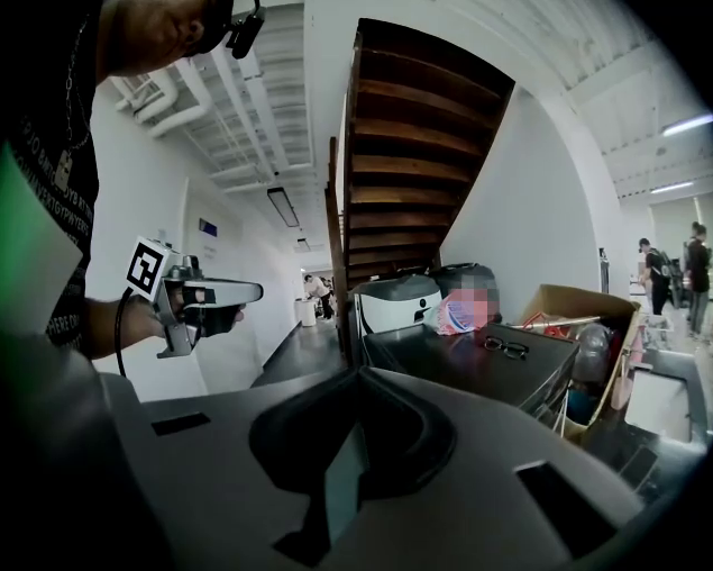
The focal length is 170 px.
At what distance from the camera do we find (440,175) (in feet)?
4.134

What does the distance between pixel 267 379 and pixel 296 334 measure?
6.828 ft

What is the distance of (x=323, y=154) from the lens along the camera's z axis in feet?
4.616

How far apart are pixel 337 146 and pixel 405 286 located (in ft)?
4.625

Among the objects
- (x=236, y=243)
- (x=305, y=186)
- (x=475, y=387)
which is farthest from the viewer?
(x=305, y=186)

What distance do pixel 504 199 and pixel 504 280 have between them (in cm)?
72.5

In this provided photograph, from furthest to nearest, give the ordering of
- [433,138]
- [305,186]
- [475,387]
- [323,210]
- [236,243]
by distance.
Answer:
[323,210], [305,186], [236,243], [433,138], [475,387]

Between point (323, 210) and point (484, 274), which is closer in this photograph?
point (484, 274)

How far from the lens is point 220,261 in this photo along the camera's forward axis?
4.980 feet

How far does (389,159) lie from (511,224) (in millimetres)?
1168

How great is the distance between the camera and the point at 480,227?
1412mm

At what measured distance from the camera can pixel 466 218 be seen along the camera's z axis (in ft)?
5.073

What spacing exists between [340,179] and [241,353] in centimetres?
229.9

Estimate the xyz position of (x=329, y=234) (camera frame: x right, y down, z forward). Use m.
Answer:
(-0.341, -0.647, 2.079)

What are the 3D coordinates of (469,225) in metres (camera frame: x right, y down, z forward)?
(1.189, -0.634, 1.528)

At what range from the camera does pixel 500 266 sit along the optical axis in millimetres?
1291

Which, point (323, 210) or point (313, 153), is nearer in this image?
point (313, 153)

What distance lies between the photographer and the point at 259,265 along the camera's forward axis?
8.614 feet

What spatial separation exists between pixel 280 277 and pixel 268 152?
2.863 metres

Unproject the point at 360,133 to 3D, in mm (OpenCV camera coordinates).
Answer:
(27, -1020, 910)

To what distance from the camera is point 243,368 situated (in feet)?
5.336

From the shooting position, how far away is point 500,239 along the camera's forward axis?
1.232 metres
